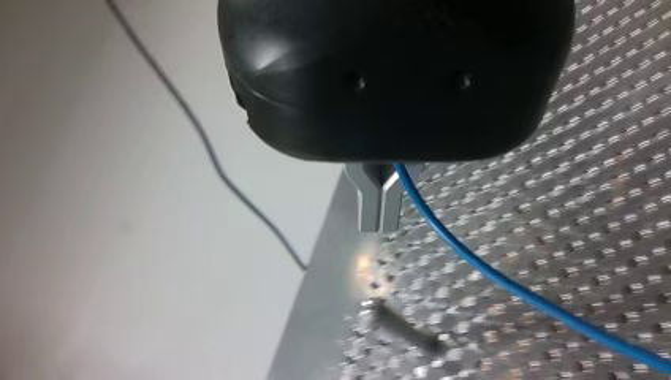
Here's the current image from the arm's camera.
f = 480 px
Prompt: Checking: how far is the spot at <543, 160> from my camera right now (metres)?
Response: 0.375 m

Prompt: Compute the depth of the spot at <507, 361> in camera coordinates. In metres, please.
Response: 0.332 m

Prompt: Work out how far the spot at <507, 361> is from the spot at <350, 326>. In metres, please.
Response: 0.116 m

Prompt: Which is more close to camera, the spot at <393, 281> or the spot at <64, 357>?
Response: The spot at <393, 281>

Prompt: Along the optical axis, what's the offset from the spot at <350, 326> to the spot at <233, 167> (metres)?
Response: 0.096 m

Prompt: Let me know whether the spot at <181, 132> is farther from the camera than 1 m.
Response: No

